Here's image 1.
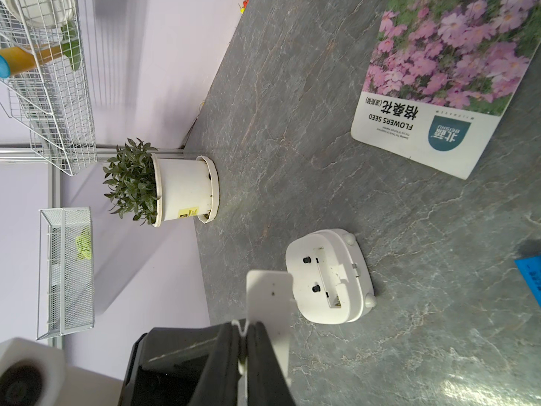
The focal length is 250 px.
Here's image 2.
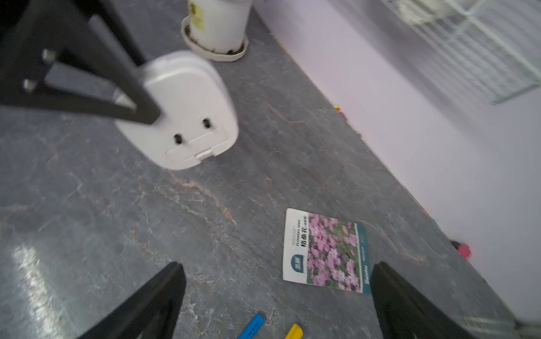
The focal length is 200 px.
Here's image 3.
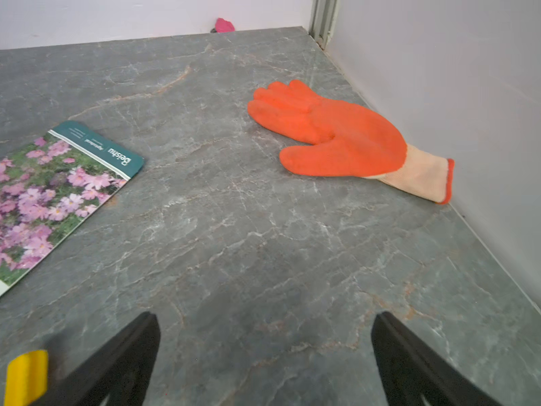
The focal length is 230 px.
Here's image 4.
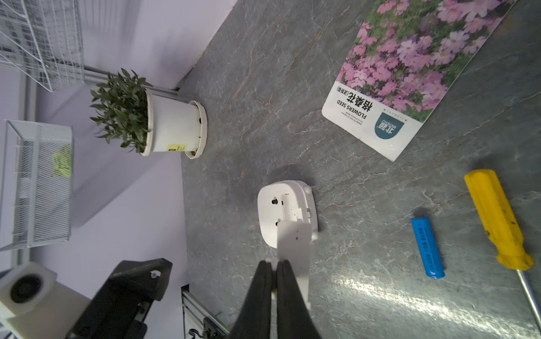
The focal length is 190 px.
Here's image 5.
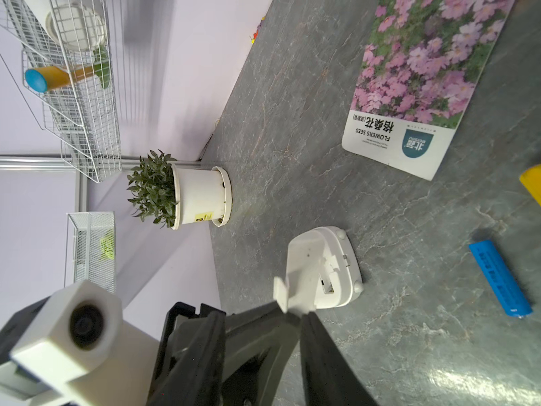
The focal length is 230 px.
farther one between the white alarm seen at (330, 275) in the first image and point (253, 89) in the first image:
point (253, 89) in the first image
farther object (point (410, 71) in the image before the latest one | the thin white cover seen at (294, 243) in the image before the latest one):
point (410, 71) in the image before the latest one
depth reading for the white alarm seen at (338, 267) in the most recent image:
266 millimeters
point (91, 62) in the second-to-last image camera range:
612 millimeters
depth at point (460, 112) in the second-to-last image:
164 millimeters
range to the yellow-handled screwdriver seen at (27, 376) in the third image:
123 millimeters
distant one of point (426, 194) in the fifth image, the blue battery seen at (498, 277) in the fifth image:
point (426, 194) in the fifth image
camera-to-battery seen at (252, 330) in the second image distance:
272 millimeters
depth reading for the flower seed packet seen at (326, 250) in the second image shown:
356 millimeters
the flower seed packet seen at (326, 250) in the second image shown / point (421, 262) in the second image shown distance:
239 millimeters
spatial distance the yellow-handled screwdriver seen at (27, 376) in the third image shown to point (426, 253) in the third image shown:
278 millimeters
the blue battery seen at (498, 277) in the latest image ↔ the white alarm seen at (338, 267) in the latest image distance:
129 millimeters
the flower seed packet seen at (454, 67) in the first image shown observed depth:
198 millimeters
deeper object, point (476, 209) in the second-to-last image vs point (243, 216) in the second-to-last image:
point (243, 216) in the second-to-last image
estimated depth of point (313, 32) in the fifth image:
323 millimeters
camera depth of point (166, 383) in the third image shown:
138 millimeters
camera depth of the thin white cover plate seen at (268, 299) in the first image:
100 millimeters
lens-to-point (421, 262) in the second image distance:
422 millimeters
